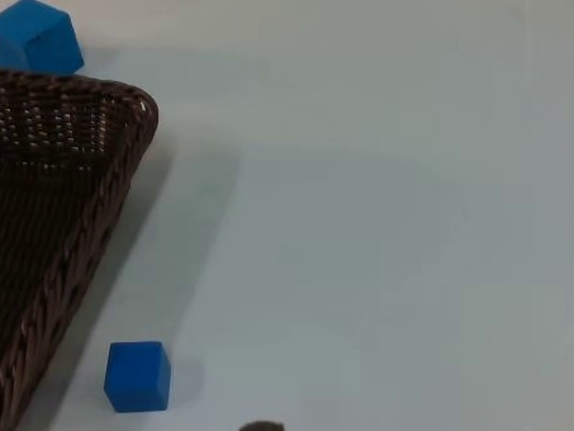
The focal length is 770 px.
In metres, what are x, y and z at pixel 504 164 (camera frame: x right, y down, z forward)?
(0.165, -0.039, 0.582)

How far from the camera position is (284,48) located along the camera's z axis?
2.306ft

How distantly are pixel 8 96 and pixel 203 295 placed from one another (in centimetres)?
20.7

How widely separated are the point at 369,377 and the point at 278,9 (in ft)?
1.373

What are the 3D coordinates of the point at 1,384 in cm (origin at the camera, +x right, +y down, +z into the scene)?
(-14.0, 8.4, 38.4)

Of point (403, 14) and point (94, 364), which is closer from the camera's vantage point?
point (94, 364)

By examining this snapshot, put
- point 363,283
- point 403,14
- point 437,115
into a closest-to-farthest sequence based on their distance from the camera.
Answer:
point 363,283 → point 437,115 → point 403,14

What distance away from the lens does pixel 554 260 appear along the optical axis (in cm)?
51.1

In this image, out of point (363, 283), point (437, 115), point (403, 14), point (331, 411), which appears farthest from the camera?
point (403, 14)

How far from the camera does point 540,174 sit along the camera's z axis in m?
0.572

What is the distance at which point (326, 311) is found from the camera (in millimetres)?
491

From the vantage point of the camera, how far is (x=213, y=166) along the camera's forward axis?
0.595 metres

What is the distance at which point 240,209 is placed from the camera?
56.0 cm

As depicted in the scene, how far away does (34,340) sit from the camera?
0.405 m

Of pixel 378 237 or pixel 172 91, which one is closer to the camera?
pixel 378 237

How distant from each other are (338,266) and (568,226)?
0.164 m

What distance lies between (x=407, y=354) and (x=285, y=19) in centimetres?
38.8

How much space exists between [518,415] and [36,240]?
33.3 centimetres

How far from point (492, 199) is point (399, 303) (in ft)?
0.394

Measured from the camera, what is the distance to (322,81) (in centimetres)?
66.5

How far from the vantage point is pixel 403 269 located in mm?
513

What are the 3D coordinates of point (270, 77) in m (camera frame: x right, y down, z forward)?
(-0.014, -0.118, 0.673)
